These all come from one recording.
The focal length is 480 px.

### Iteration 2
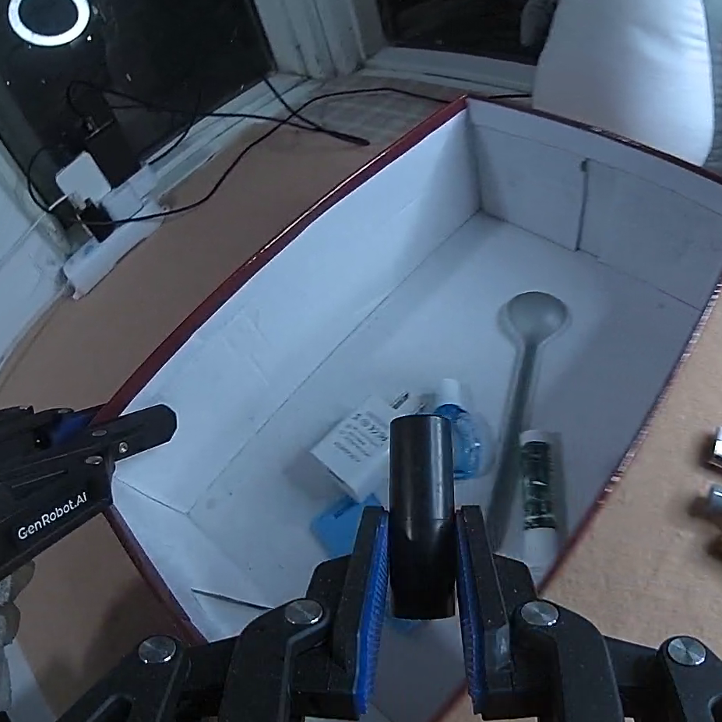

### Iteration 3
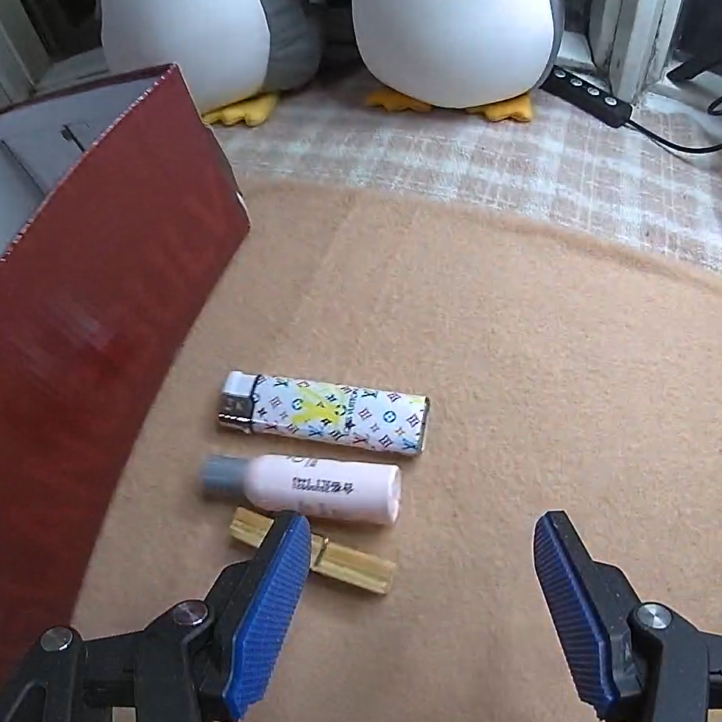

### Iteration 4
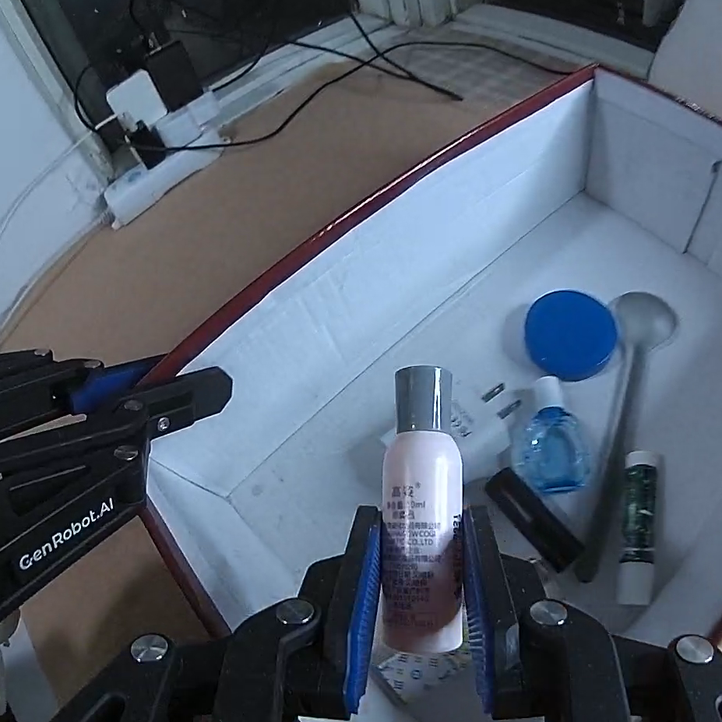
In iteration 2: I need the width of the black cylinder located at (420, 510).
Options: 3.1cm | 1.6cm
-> 1.6cm
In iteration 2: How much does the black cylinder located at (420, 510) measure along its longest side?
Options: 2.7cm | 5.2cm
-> 5.2cm
